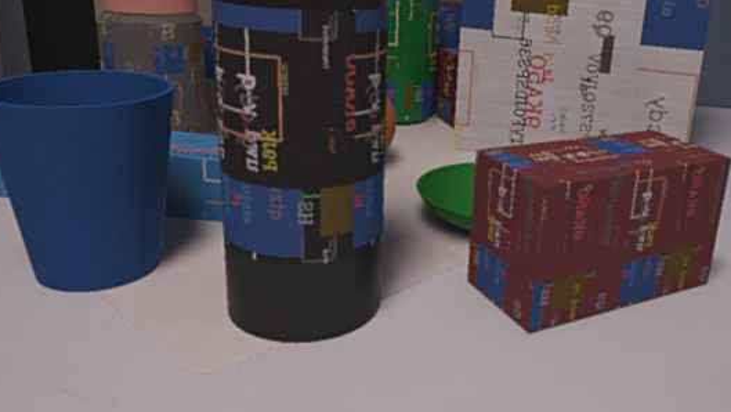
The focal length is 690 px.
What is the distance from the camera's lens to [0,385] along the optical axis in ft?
1.00

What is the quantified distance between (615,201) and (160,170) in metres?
0.23

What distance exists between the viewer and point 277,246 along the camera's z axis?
312mm

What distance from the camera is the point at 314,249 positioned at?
1.024ft

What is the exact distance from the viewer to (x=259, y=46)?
0.28 metres

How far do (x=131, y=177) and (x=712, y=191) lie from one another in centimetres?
29.9

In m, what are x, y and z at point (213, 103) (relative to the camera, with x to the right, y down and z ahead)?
(-0.129, -0.090, 0.619)

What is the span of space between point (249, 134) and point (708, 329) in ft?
0.80

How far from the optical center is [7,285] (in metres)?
0.38

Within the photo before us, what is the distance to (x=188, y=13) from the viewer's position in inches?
21.31

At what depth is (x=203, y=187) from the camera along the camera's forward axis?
452 millimetres

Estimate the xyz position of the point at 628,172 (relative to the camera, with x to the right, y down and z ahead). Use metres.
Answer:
(0.128, -0.016, 0.323)

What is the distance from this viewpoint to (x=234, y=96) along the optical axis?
296mm

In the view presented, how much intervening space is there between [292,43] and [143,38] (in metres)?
0.29

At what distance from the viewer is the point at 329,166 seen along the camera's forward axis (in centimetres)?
30.0

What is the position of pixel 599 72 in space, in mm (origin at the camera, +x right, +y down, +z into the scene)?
(191, -109, 543)
